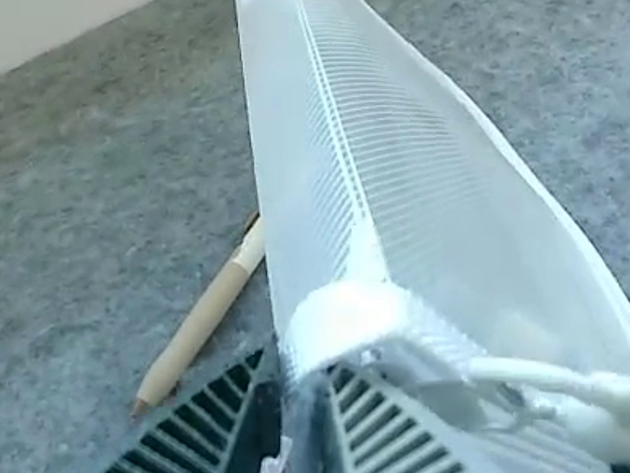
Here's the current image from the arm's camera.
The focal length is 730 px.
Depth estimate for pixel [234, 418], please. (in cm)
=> 10.6
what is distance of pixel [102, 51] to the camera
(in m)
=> 0.446
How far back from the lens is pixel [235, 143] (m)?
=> 0.354
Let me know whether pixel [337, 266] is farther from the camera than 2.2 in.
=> yes
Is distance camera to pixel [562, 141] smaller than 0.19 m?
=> no
